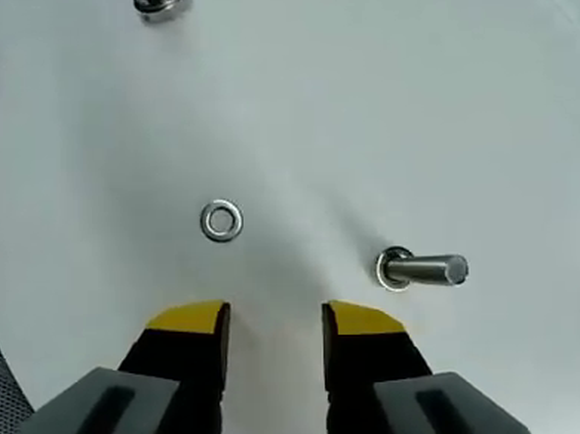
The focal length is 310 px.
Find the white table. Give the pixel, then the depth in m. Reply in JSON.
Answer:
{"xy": [436, 5], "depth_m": 0.168}

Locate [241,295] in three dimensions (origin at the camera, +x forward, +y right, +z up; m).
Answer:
(0.138, -0.021, -0.036)

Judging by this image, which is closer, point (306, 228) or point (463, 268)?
point (463, 268)

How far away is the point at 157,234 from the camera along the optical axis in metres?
0.14

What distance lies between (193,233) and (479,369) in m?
0.17

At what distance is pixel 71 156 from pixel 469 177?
22.0 cm

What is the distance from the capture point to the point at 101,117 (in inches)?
5.69

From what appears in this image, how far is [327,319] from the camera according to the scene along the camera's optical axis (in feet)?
0.34

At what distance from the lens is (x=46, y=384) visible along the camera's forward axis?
0.12 metres

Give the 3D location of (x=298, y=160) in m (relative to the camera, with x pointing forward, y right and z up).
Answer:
(0.147, 0.004, 0.027)

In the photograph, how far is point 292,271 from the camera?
0.461ft

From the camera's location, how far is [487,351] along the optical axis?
14.0cm

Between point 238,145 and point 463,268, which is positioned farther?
point 238,145

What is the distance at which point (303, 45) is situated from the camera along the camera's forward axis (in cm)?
15.6

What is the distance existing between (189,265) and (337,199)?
2.96 inches

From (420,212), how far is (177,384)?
12.9 cm

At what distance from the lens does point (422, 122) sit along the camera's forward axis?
154 mm

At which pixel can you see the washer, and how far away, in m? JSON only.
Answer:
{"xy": [221, 219], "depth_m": 0.141}
